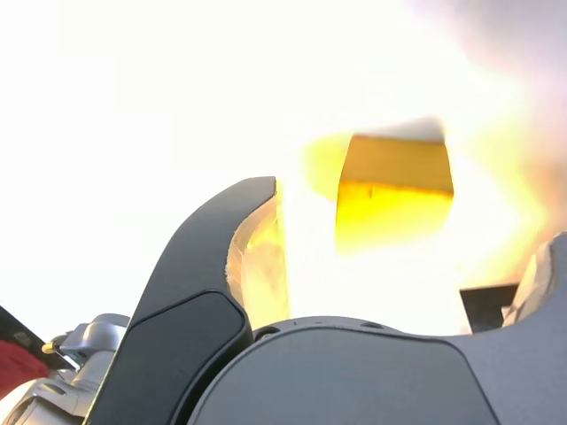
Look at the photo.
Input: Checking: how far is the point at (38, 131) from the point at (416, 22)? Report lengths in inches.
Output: 8.6 in
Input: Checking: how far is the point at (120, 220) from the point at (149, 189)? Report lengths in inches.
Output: 1.7 in
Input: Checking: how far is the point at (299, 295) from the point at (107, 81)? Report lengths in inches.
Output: 6.7 in
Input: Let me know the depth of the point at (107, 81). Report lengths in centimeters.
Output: 17.6 cm
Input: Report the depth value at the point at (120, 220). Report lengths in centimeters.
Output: 24.1 cm
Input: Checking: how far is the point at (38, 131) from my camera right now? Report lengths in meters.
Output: 0.212 m
